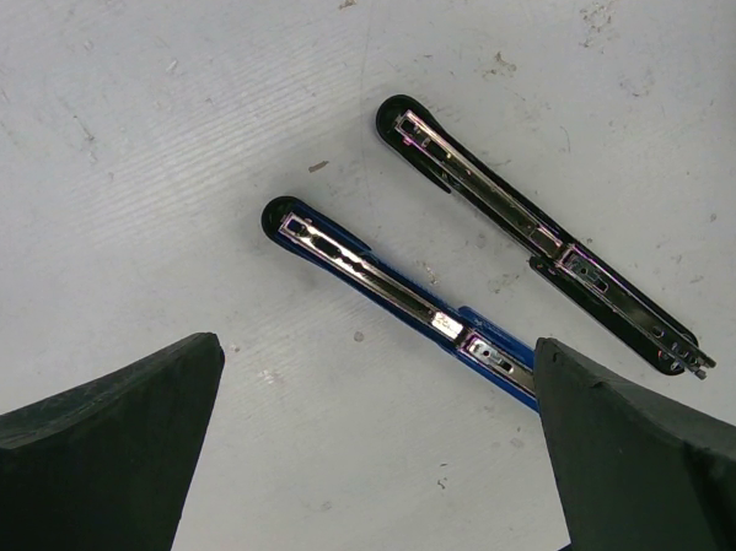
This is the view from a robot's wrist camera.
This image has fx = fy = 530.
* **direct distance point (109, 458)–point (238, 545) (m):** 0.321
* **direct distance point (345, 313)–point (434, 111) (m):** 0.136
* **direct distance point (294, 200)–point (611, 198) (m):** 0.208
